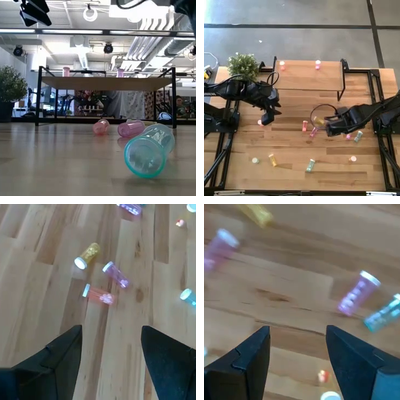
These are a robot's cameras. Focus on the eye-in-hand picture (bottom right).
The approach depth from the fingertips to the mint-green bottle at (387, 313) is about 0.151 m.
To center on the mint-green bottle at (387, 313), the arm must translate right.
